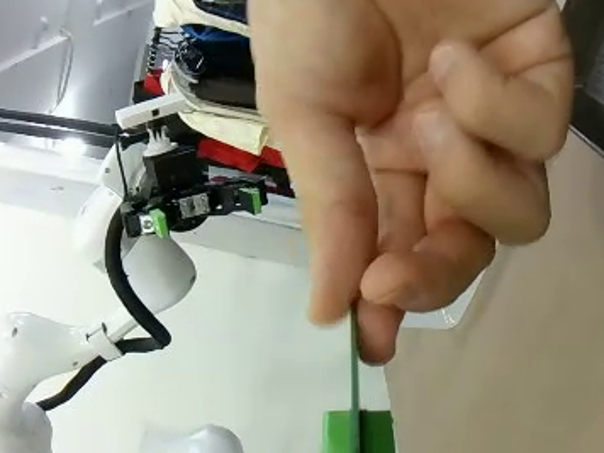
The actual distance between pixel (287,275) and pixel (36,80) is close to 2.55 metres.
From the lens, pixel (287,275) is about 1.90 metres away.
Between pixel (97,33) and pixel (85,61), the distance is 0.28 metres.
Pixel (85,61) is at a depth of 4.39 metres.
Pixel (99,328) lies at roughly 0.81 metres from the camera.
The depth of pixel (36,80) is 3.54 metres.
